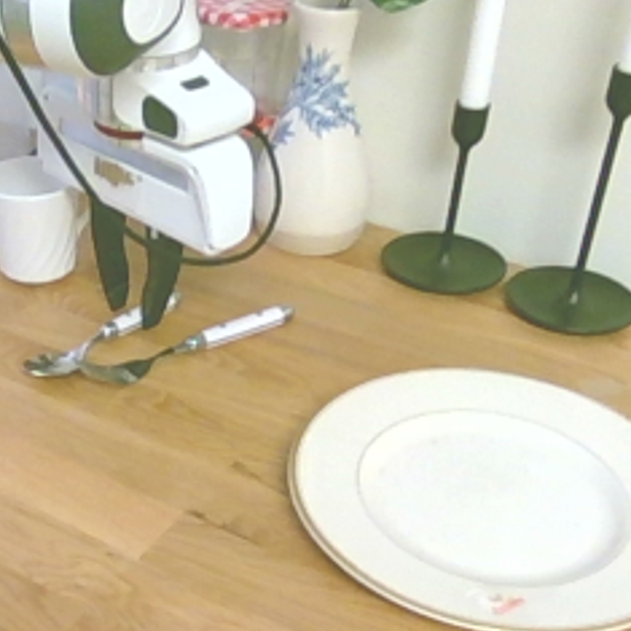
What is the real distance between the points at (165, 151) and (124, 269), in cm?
16.0
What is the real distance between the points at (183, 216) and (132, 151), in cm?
6.2
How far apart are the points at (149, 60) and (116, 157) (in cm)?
8.9
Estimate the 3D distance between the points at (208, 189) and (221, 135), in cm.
3.5
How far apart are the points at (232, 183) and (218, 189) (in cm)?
1.2
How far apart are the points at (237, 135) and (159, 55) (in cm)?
7.2
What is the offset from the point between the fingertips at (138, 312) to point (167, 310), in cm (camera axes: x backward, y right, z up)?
2.4, 2.4, -0.1
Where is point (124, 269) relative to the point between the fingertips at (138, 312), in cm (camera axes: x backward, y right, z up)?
0.4, -1.1, 3.4
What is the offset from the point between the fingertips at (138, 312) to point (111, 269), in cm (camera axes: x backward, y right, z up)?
1.4, -2.1, 3.2
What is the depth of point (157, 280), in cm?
79.3
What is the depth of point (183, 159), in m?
0.69
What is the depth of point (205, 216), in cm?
70.4
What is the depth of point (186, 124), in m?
0.67
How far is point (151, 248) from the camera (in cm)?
78.0
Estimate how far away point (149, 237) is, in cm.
77.7
